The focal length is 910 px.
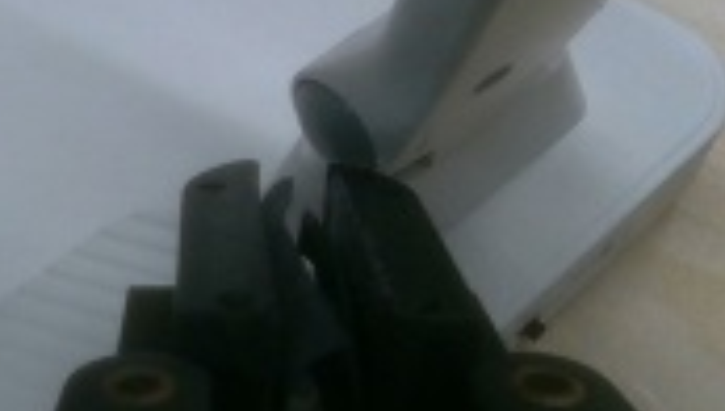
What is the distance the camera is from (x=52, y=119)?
139 mm

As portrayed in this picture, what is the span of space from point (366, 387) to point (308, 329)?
11 mm

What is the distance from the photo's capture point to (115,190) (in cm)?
13.2

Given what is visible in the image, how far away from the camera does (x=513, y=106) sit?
0.107 m

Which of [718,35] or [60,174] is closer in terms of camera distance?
[60,174]

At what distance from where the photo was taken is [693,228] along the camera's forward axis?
5.91 inches

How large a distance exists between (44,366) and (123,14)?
67 millimetres

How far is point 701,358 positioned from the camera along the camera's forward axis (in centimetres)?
13.8

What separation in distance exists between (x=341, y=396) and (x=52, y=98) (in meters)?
0.083

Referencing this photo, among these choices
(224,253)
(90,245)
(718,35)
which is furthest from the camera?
(718,35)

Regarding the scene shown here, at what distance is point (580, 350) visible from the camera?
138mm

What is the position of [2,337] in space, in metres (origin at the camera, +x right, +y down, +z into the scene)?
(-0.048, 0.018, 0.116)

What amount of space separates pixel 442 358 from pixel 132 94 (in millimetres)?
86

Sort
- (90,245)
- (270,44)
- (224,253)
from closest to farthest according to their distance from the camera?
(224,253) → (90,245) → (270,44)

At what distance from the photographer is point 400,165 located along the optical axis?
0.095m

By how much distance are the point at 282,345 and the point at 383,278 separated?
0.035ft

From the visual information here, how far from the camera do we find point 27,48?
0.486 feet

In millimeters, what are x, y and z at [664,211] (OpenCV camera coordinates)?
(45, 1, 150)

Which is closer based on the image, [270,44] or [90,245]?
[90,245]

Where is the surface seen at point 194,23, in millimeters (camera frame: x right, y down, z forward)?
(-29, -31, 152)

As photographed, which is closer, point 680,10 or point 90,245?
point 90,245

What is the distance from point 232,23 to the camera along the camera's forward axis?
0.152 metres

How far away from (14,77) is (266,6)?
1.74 inches
